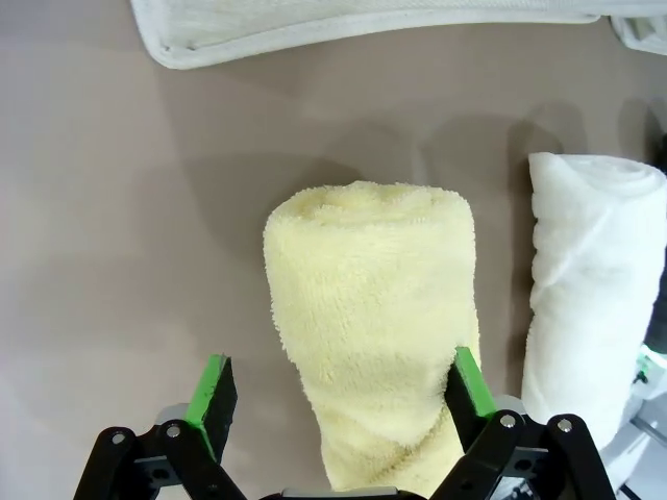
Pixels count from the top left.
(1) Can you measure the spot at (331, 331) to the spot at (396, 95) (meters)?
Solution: Somewhere around 0.114 meters.
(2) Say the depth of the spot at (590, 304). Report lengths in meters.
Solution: Roughly 0.166 meters.
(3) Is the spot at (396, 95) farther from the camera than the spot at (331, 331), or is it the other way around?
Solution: The spot at (396, 95) is more distant.
